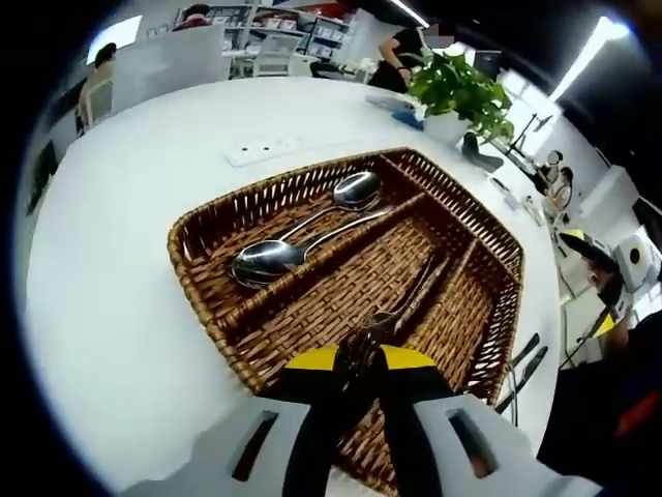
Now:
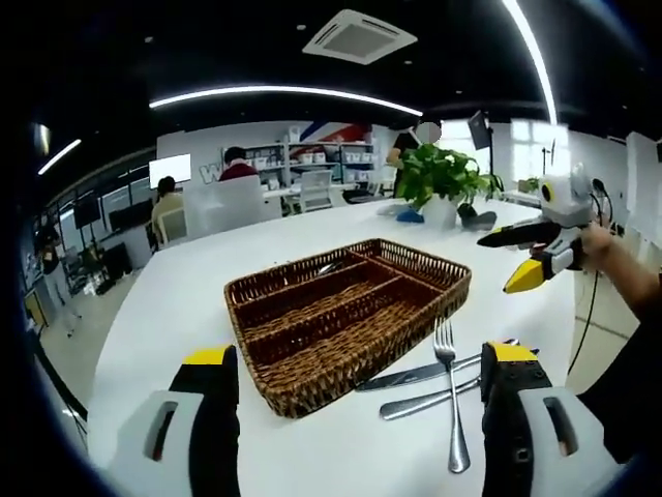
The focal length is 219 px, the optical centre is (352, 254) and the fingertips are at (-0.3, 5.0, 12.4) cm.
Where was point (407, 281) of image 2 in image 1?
[482, 250]
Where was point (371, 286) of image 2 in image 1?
[428, 238]
